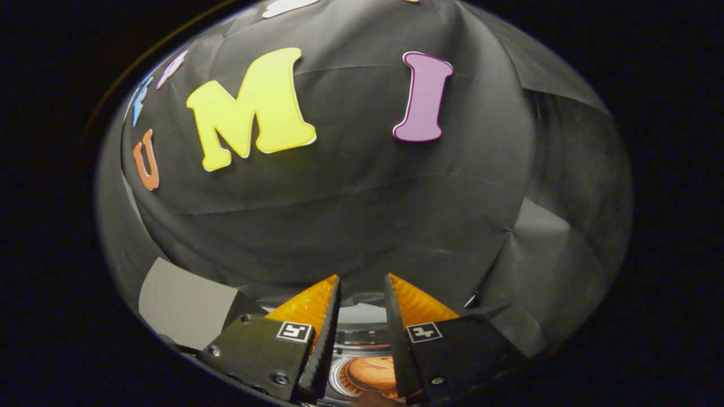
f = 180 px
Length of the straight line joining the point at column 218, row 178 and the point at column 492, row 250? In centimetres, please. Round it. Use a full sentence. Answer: As the crow flies, the point at column 218, row 178 to the point at column 492, row 250 is 95 cm.
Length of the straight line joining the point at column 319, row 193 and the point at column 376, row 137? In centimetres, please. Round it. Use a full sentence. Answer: As the crow flies, the point at column 319, row 193 to the point at column 376, row 137 is 22 cm.
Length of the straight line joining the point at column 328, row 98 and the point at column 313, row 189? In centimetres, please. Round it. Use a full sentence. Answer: As the crow flies, the point at column 328, row 98 to the point at column 313, row 189 is 27 cm.
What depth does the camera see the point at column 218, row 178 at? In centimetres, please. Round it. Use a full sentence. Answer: In this image, the depth of the point at column 218, row 178 is roughly 40 cm.
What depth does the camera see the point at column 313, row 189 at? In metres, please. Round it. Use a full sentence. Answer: The point at column 313, row 189 appears at a camera distance of 0.47 m.
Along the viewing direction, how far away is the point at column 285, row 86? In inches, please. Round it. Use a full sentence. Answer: In camera coordinates, the point at column 285, row 86 has a depth of 11 in.
